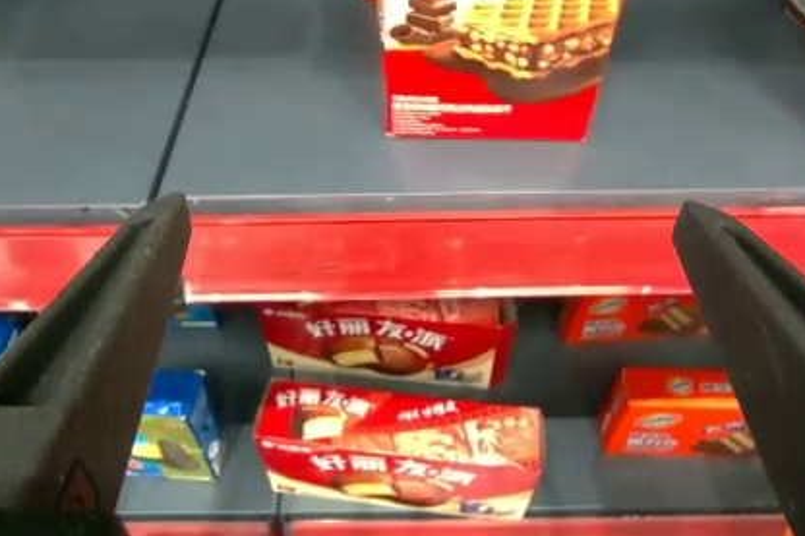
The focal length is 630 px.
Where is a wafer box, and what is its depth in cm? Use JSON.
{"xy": [507, 4], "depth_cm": 25.3}
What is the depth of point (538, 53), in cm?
26.7
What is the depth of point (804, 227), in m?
0.276
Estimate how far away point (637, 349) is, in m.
0.682
